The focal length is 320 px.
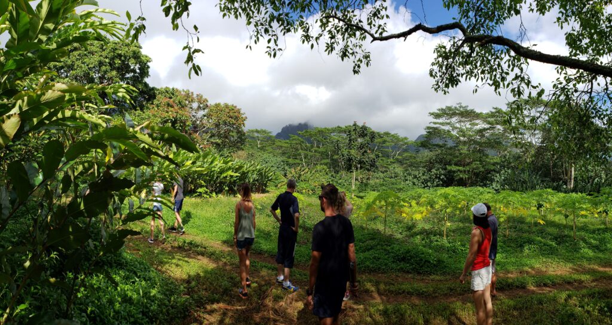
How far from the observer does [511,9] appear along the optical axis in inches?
248

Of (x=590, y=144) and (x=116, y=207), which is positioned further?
(x=590, y=144)

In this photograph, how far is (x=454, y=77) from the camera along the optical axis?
21.1 feet

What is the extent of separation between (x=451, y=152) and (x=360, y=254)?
93.0ft

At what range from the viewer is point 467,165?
32.2 metres

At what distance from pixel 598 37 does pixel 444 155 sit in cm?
2866

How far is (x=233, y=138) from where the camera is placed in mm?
26266

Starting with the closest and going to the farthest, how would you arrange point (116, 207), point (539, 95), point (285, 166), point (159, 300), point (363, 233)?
point (116, 207) → point (159, 300) → point (539, 95) → point (363, 233) → point (285, 166)

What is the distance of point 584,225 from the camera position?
12.7 meters

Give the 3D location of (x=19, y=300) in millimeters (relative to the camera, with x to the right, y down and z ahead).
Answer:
(-2414, 1166, 2668)

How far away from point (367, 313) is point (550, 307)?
296 centimetres

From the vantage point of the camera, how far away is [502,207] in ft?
39.3

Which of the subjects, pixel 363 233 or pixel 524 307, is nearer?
pixel 524 307

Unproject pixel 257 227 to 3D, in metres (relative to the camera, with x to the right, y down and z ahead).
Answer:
(-1.65, 2.21, 10.70)

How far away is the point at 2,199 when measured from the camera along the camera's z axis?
1180mm

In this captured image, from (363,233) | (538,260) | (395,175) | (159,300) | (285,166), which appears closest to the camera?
(159,300)

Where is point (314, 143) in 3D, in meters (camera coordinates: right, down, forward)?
(1.24, -2.89, 48.56)

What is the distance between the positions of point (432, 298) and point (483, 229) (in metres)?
2.20

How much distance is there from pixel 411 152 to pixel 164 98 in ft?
135

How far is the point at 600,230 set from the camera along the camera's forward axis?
37.3 feet

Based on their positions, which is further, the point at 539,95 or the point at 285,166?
the point at 285,166

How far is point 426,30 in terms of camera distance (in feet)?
16.9

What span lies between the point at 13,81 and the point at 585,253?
41.4 feet
